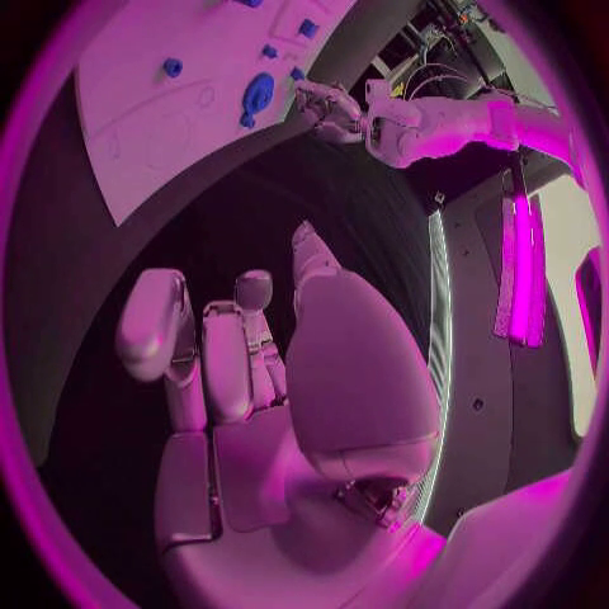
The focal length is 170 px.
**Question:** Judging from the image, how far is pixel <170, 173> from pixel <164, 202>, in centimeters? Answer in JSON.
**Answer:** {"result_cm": 5.8}

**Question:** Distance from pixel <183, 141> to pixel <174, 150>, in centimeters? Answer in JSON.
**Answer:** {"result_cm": 1.5}

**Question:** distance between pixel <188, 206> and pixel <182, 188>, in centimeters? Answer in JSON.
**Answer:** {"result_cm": 4.5}

